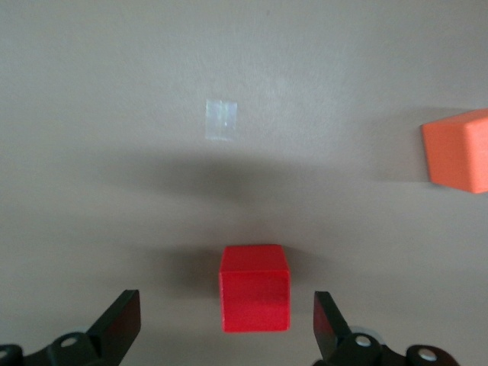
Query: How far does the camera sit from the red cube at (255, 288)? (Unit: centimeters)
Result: around 20.1cm
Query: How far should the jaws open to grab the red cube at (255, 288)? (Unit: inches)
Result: around 1.9in
